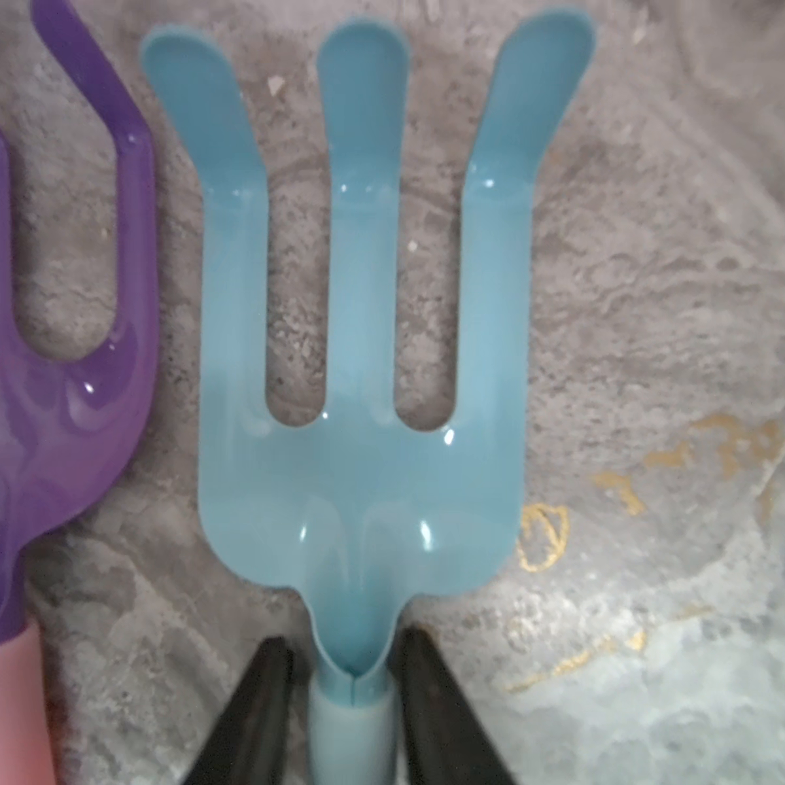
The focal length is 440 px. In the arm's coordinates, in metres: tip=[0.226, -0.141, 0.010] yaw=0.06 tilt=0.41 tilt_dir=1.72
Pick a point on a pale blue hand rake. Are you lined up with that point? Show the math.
Pale blue hand rake: pixel (352, 508)
Going straight down, the gripper lands at: (344, 650)
Error right in the picture ≈ 0.002 m
Error up in the picture ≈ 0.030 m
Picture right, in the arm's axes = (cos(yaw), sin(yaw)) = (cos(0.06), sin(0.06)) = (0.998, 0.060)
Picture up, in the arm's axes = (-sin(yaw), cos(yaw)) = (-0.060, 0.998)
Move = error right · picture right + error up · picture up = 0.002 · (0.998, 0.060) + 0.030 · (-0.060, 0.998) = (0.000, 0.030) m
Target = tip + move = (0.226, -0.141) + (0.000, 0.030) = (0.226, -0.111) m
Distance to move = √(0.000² + 0.030²) = 0.030 m
Lined up (within 0.02 m)? 0.030 ≥ 0.02, so no
